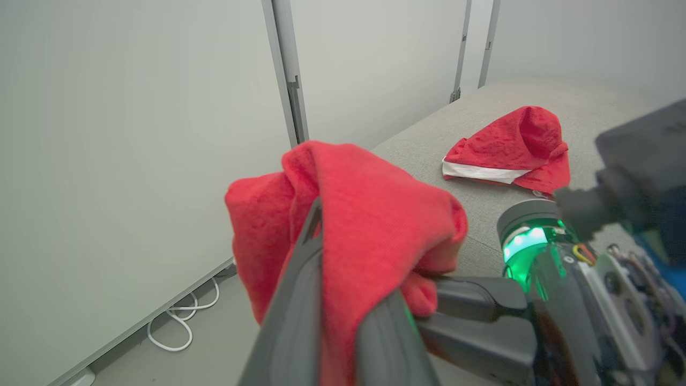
1. depth check: the point at (310, 192) beyond the cloth near (375, 215)? True or false?
True.
2. depth check: the point at (429, 297) beyond the point at (208, 268)? True or false?
False.
3. depth check: the point at (161, 132) beyond the point at (239, 358)? True or false?
False.
4. depth check: the point at (567, 299) beyond the point at (515, 244)? True or false?
False.
